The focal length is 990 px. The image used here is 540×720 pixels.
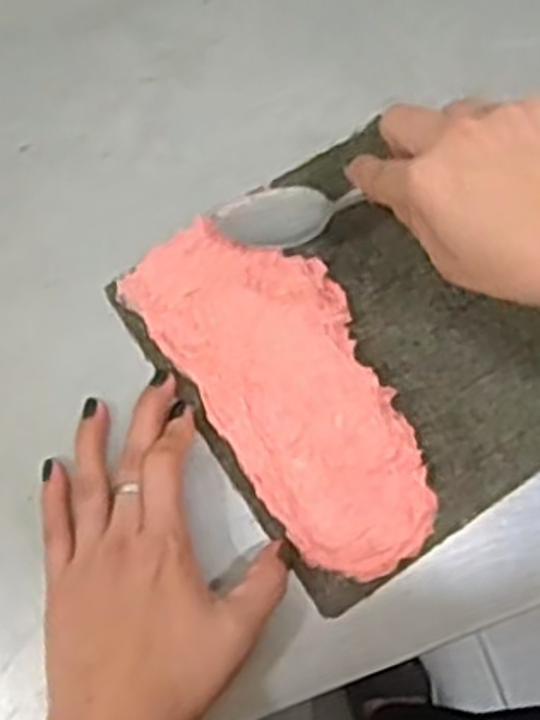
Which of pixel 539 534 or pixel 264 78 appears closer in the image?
pixel 539 534

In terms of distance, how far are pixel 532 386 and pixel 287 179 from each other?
0.160 m

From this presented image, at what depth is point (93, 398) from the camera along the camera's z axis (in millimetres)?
483

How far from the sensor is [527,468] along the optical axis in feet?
1.585

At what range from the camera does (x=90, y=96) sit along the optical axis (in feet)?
1.731

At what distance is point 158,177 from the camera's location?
0.520 m

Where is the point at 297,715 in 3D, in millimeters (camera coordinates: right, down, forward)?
(31, 418, 1204)

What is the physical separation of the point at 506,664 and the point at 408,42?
898mm

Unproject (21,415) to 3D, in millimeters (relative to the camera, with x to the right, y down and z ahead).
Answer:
(-123, 27, 484)

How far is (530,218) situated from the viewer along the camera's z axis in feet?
1.220

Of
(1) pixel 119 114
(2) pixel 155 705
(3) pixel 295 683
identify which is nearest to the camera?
(2) pixel 155 705

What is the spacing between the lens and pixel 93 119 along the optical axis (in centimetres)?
52.5

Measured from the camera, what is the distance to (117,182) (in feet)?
1.697

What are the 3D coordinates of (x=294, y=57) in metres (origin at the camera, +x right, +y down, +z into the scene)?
(0.013, -0.168, 0.538)

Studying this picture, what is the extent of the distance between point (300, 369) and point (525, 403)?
111 mm

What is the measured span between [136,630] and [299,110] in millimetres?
281

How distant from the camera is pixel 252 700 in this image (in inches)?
18.09

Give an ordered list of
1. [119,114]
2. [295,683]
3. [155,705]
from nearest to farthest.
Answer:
[155,705] → [295,683] → [119,114]

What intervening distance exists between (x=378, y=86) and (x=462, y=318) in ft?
0.450

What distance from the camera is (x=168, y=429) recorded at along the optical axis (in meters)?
0.469

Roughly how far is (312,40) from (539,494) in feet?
0.885

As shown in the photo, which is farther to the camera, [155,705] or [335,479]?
[335,479]

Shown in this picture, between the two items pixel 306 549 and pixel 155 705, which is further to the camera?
pixel 306 549
